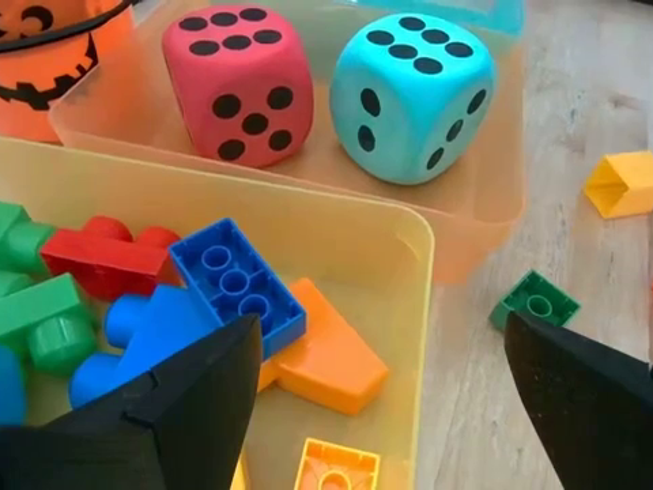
Order point [185, 331] and point [333, 270] by distance to the camera: which is closest? Point [185, 331], I think.
In this picture, how far from the camera is point [140, 270] (cm)? Point [140, 270] sits about 21.9 centimeters away.
Report the point-to-point distance between point [2, 94] and point [645, 37]. In cm, please. It's about 57.2 centimeters.
